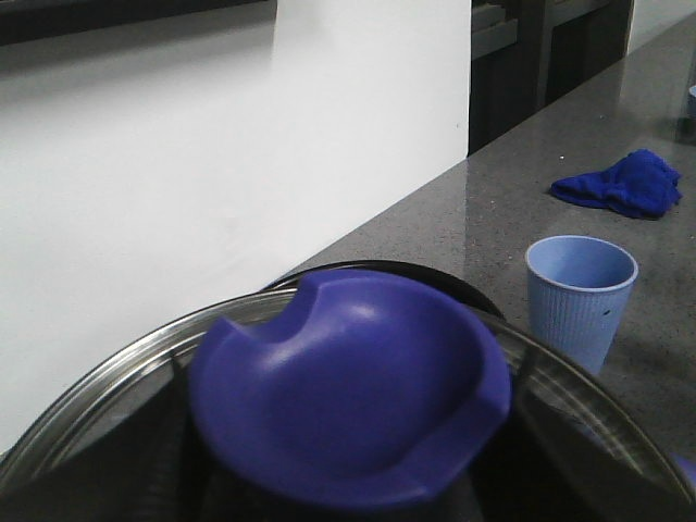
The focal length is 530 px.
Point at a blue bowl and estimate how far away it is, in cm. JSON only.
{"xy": [353, 402], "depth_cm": 9.4}
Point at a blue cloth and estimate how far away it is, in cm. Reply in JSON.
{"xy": [636, 187], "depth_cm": 71.0}
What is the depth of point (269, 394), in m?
0.09
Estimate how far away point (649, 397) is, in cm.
43.8
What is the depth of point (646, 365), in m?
0.47
